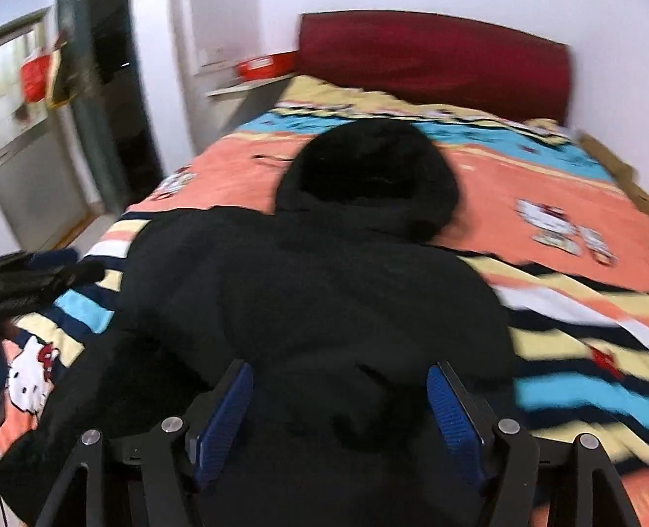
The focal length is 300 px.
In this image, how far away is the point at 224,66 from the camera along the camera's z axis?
124.2cm

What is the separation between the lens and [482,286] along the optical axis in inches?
11.66

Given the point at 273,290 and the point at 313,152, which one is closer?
the point at 273,290

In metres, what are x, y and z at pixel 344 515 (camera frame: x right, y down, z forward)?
(0.010, 0.164, 0.147)

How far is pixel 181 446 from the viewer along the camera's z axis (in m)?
0.06

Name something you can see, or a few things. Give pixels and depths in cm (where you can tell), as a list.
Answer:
- doorway [15, 115]
- red box [264, 66]: 128.8 cm

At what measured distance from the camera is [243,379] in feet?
0.32

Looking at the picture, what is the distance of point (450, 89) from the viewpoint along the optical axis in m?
1.20

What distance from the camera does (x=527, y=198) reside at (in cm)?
61.7

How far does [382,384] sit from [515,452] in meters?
0.14

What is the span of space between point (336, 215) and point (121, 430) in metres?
0.39

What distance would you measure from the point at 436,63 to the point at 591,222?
1.07m

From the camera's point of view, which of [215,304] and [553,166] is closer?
[215,304]

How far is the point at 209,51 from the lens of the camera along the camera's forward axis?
109.7 centimetres

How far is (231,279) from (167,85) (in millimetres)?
1334

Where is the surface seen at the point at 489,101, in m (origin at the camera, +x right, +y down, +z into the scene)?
(0.789, -0.813, 1.164)

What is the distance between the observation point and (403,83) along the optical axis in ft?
4.16

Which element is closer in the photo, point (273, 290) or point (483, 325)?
point (273, 290)
